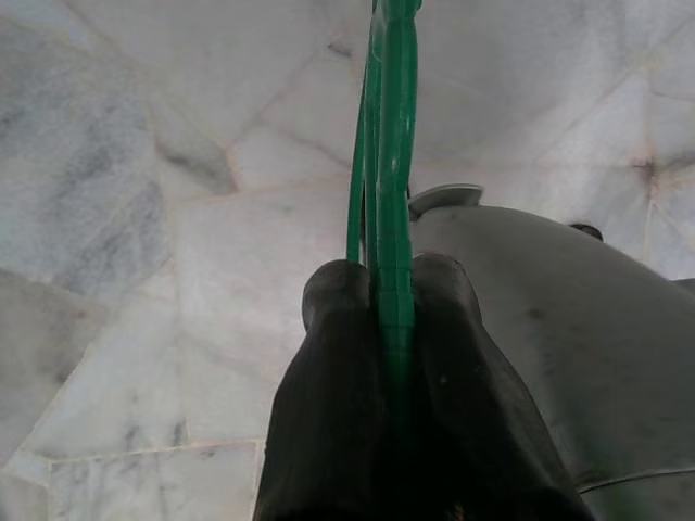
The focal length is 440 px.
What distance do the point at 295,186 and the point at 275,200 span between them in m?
0.035

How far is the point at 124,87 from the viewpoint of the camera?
1.845ft

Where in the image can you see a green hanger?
(389, 163)

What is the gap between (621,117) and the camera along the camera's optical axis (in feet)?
1.840

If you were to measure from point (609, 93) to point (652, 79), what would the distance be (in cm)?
5.7

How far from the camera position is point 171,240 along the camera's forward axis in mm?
613

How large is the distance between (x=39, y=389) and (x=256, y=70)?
1.874ft

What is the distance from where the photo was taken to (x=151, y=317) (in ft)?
2.093

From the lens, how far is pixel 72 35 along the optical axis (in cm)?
54.4

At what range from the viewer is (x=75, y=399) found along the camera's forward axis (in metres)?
0.662

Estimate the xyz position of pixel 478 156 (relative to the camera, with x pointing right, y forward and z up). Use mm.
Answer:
(175, 566, 143)

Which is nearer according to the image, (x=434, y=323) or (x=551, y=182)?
(x=434, y=323)

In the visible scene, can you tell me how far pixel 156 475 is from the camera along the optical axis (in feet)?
2.262

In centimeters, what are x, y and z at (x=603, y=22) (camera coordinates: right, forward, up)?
(32.3, 53.3, 30.5)

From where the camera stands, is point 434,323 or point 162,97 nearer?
point 434,323

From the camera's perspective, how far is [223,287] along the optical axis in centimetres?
62.9

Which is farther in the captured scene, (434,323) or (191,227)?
(191,227)

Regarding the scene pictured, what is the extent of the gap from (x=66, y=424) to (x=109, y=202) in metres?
0.358
